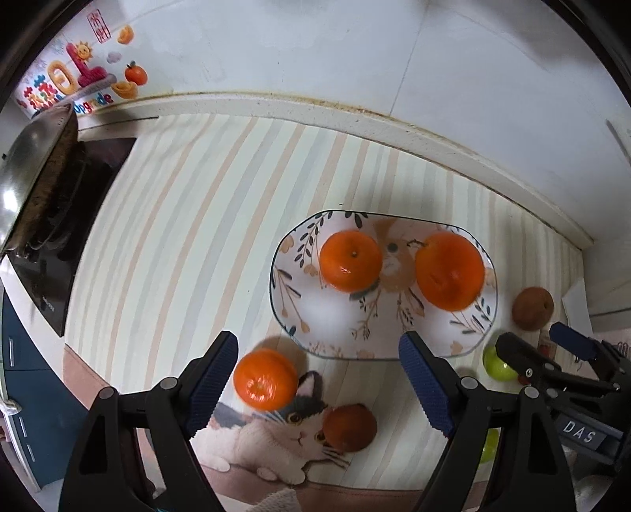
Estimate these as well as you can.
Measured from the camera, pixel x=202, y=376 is 0.075 meters away.
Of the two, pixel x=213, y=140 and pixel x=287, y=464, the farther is pixel x=213, y=140.
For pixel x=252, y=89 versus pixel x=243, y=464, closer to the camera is pixel x=243, y=464.
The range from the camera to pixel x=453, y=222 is 0.296 meters.
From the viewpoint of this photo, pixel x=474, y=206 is 0.304 meters away.
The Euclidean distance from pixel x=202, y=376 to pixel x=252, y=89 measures 0.375 meters.
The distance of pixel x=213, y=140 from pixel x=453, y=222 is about 0.377 meters.
